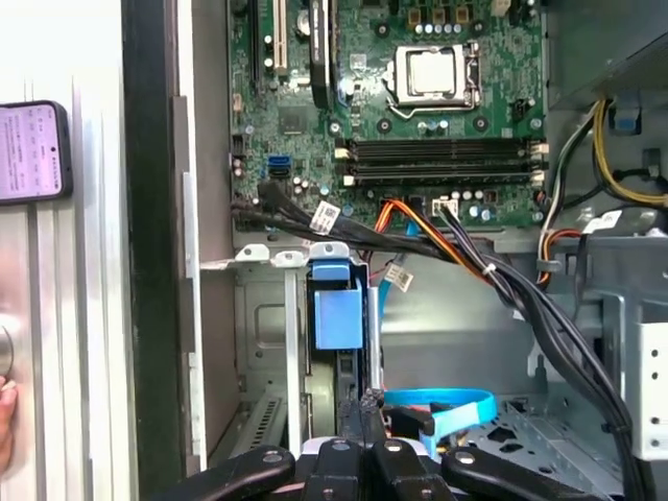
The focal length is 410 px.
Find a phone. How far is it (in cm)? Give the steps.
Position in the image: (36, 156)
Edges: (36, 101), (36, 200)
Span in pixels = 200 - 101 = 99 px
Actual span ~ 7.9 cm
Depth = focal length * actual span / span in pixels = 410 * 7.9 / 99 = 32.7 cm
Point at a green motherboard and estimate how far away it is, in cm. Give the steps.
Position in the image: (277, 120)
Edges: (232, 114), (543, 114)
Span in pixels = 543 - 232 = 311 px
Actual span ~ 24.3 cm
Depth = focal length * actual span / span in pixels = 410 * 24.3 / 311 = 32.0 cm
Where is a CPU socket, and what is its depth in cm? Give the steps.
Position in the image: (434, 77)
Edges: (383, 79), (478, 75)
Span in pixels = sqrt((478 - 383)**2 + (79 - 75)**2) = 95 px
Actual span ~ 7.4 cm
Depth = focal length * actual span / span in pixels = 410 * 7.4 / 95 = 31.9 cm
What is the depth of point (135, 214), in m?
0.166
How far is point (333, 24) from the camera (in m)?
0.252
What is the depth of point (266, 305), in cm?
33.9
